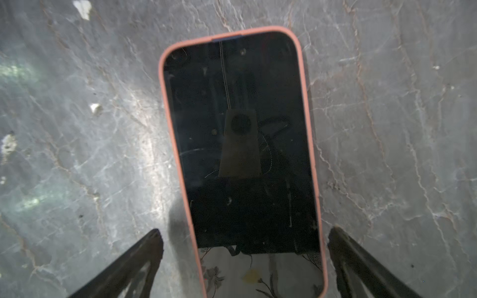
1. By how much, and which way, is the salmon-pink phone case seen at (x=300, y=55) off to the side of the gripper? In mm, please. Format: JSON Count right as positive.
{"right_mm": 31}
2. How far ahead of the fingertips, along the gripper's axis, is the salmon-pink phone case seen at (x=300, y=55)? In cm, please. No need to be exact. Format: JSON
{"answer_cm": 4}
